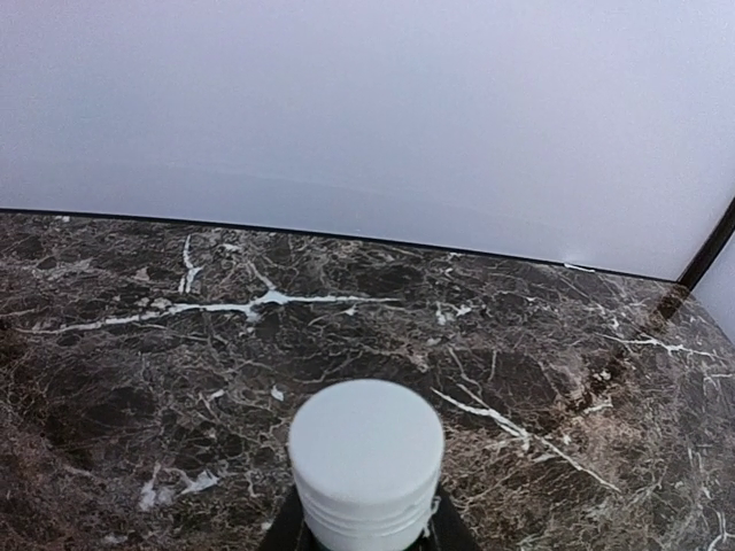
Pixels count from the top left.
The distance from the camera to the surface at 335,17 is 27.1 cm.
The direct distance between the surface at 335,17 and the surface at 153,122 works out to 17.7 cm.
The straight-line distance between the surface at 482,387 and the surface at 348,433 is 24.3 cm.
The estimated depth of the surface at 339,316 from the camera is 29.2 cm.
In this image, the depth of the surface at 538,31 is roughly 29.8 cm.
